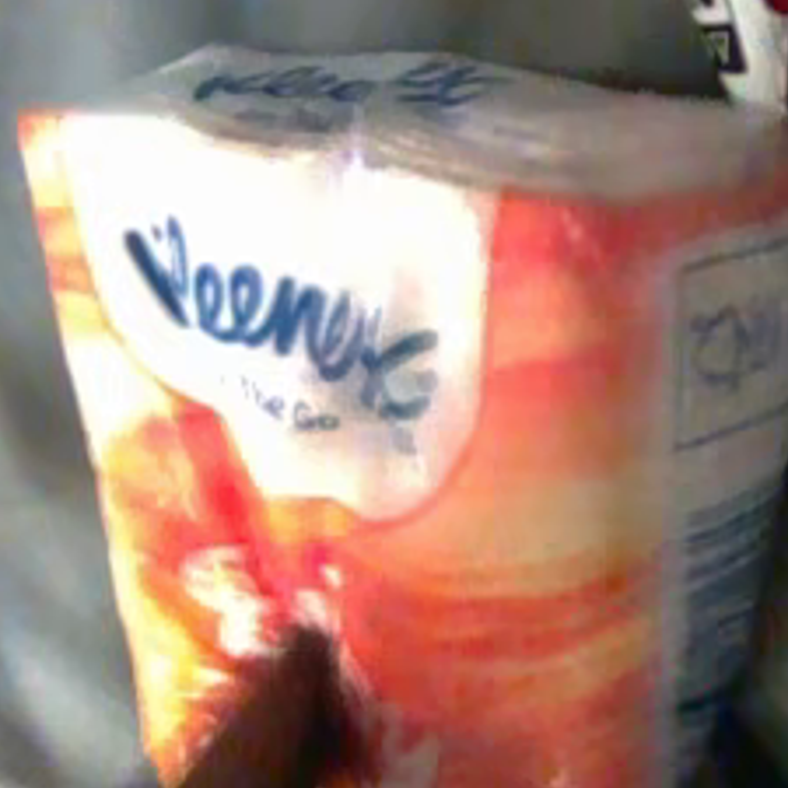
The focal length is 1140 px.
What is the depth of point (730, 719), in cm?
7.4
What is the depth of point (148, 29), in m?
0.10
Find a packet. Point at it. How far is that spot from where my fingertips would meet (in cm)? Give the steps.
Where the fingertips would meet: at (484, 682), depth: about 9.5 cm
Packet: at (443, 274), depth: about 6.3 cm
Ahead = object depth - fingertip depth = 6.3 - 9.5 = -3.2 cm
Right of the fingertips: about -0.2 cm
Down from the fingertips: about -3.4 cm
Total distance = sqrt(ahead^2 + right^2 + down^2) = sqrt((-3.2)^2 + (-0.2)^2 + (-3.4)^2) = 4.7 cm
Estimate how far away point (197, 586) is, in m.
0.08
